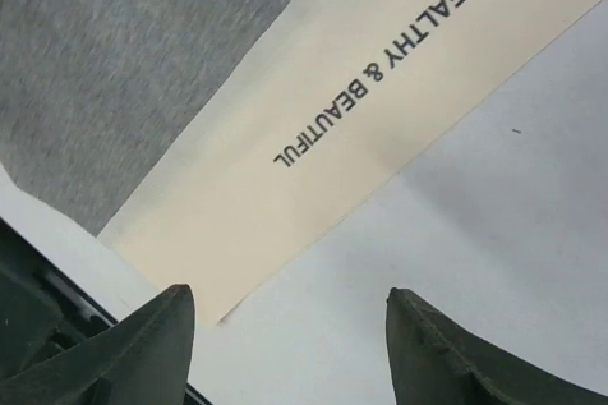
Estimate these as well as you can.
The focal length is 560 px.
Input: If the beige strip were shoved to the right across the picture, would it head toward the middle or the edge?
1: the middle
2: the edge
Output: 2
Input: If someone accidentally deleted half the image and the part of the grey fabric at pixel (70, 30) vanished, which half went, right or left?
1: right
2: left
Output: 2
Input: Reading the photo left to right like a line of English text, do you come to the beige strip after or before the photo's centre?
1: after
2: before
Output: 1
